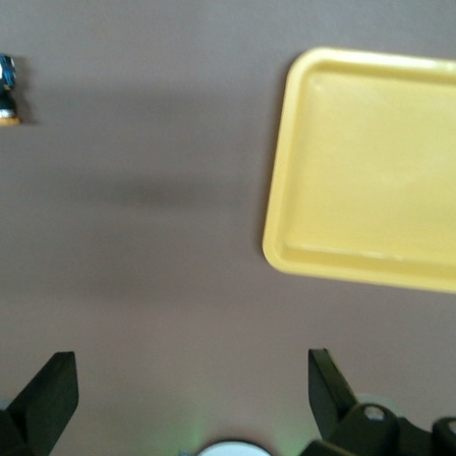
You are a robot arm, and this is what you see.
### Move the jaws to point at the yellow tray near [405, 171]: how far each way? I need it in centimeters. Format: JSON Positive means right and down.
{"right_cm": 23.4, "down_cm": -7.4}

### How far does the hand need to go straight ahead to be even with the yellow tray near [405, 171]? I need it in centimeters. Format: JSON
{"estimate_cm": 30.9}

